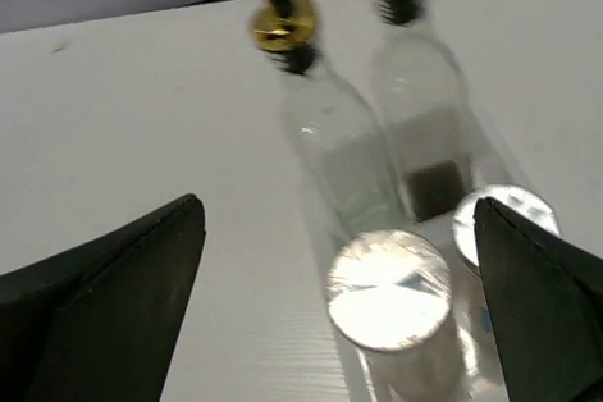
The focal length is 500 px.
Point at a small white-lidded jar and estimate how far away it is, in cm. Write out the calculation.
Pixel: (389, 278)
Edges: (336, 326), (451, 309)
Apparent span = √((451 - 336)² + (326 - 309)²) = 116 px
Physical span ≈ 5.9 cm
Distance from the camera = focal length · physical span / apparent span = 500 · 5.9 / 116 = 25.4 cm
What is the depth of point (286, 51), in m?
0.247
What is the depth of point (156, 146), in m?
0.584
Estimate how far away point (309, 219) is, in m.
0.482
